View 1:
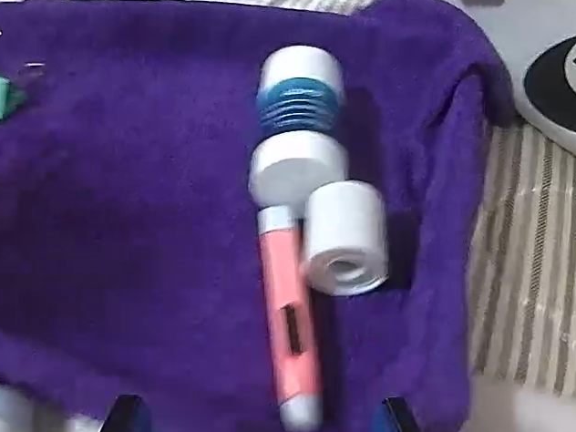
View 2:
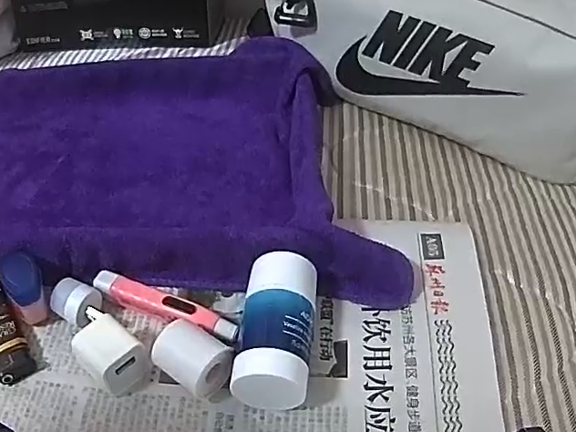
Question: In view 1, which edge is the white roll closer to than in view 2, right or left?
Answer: Right.

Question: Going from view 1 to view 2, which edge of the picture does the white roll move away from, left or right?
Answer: Right.

